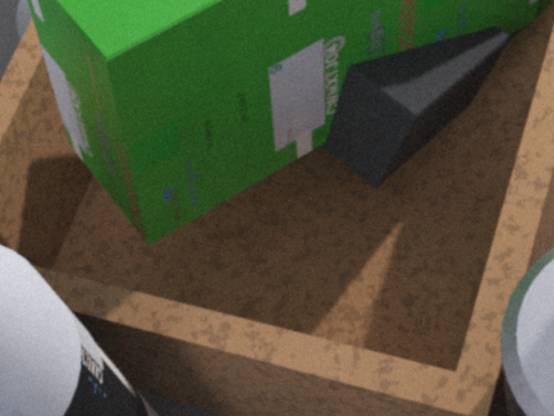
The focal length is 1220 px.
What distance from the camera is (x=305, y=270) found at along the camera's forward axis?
0.464 meters

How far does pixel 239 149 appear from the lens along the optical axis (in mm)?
404

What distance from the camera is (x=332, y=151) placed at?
43.3 cm

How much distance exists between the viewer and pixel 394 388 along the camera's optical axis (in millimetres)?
360

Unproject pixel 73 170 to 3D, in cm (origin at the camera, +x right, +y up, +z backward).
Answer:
(-8.2, 1.5, -48.7)

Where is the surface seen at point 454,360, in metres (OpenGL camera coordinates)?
(0.063, -0.054, -0.436)

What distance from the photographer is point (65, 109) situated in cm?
41.3

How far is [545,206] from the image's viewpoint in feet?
1.261

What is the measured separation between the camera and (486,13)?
1.440ft

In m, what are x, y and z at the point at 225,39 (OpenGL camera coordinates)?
(-0.015, 0.050, -0.361)

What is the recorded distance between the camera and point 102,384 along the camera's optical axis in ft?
1.167

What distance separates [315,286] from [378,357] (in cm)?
9.8

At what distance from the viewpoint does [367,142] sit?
42.1 centimetres
